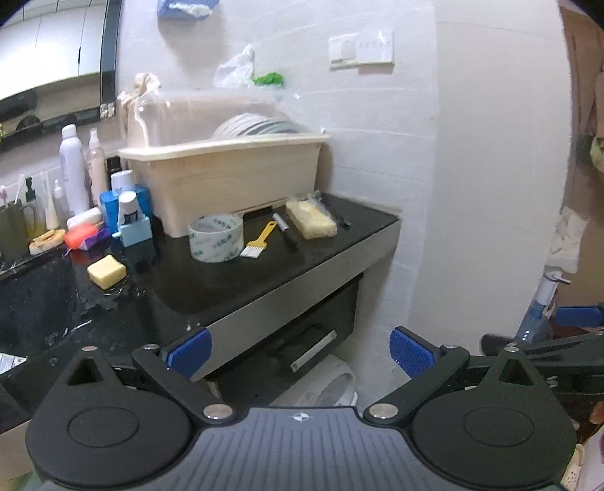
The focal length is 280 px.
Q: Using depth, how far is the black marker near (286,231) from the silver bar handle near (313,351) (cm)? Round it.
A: 26
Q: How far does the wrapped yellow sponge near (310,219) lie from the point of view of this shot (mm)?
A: 470
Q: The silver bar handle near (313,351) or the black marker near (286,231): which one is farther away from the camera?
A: silver bar handle
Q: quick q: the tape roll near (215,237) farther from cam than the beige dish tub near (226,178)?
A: no
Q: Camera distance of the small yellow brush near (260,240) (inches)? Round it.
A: 17
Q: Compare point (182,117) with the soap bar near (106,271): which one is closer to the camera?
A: soap bar near (106,271)
